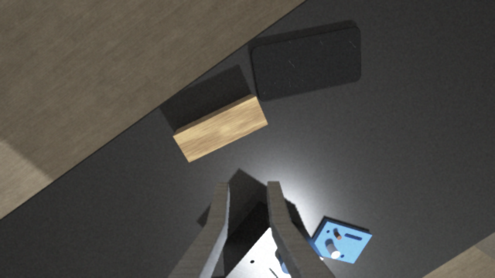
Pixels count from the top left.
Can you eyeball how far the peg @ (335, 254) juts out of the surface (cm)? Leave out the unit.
1.7
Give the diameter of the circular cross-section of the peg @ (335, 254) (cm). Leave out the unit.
1.6
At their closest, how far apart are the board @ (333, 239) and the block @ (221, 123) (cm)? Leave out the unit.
21.2
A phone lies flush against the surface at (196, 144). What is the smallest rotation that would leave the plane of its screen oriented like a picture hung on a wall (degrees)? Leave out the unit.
90
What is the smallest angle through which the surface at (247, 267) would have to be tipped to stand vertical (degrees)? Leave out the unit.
90
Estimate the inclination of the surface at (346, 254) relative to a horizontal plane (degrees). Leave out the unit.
3
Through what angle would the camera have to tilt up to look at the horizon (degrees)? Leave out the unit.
70
